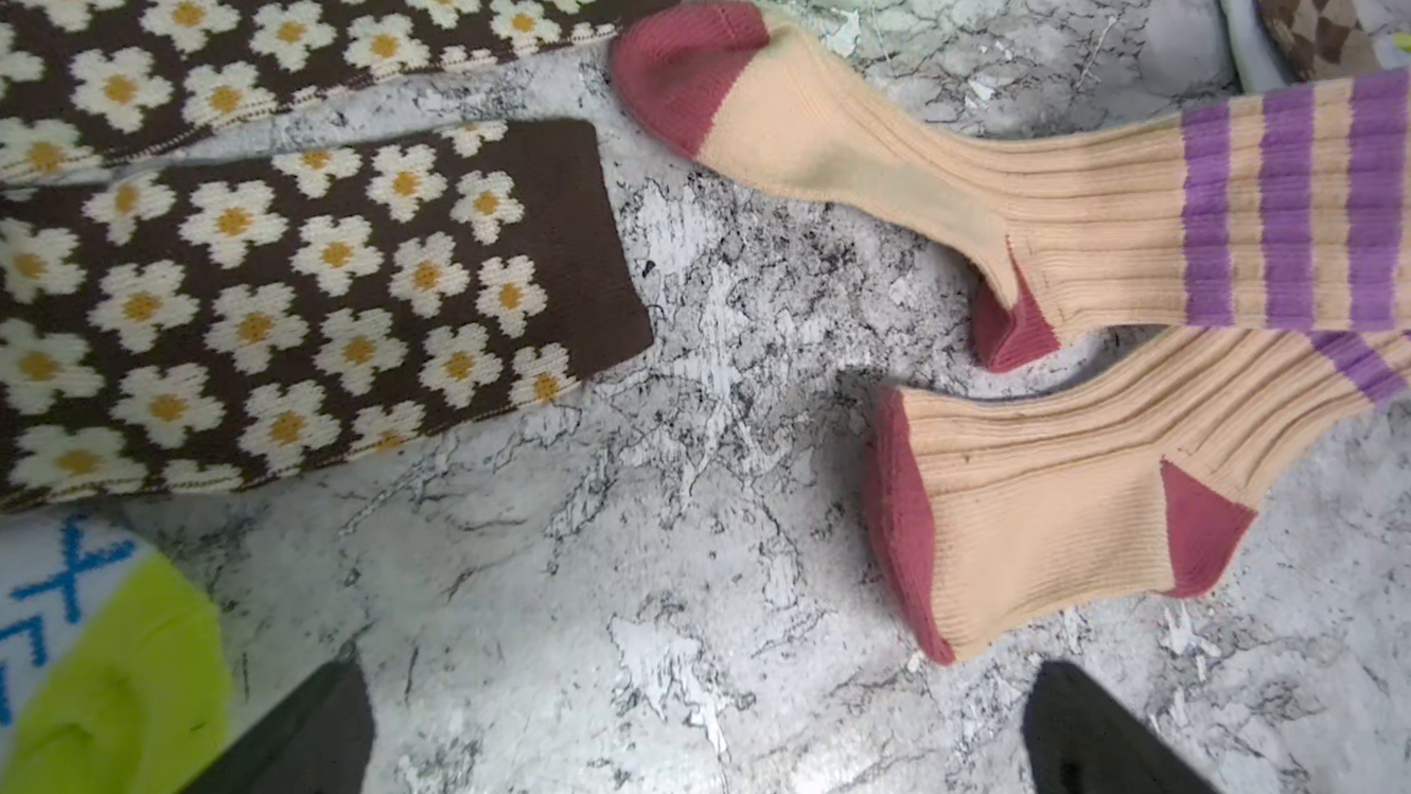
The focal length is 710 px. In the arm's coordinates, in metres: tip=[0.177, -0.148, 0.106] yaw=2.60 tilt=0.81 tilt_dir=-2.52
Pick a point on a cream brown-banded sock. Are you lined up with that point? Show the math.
Cream brown-banded sock: pixel (1061, 500)
Going straight down, the gripper lands at: (538, 602)
Gap right in the image ≈ 0.178 m
Gap up in the image ≈ 0.022 m
Image right, in the arm's axes = (cos(yaw), sin(yaw)) = (cos(2.60), sin(2.60)) = (-0.857, 0.516)
Image up, in the arm's axes = (-sin(yaw), cos(yaw)) = (-0.516, -0.857)
Move = gap right × image right + gap up × image up = 0.178 × (-0.857, 0.516) + 0.022 × (-0.516, -0.857) = (-0.164, 0.073) m
Goal = tip + move = (0.177, -0.148) + (-0.164, 0.073) = (0.013, -0.075) m
Distance to move = √((-0.164)² + 0.073²) = 0.180 m
Lined up (within 0.02 m)? 0.180 ≥ 0.02, so no
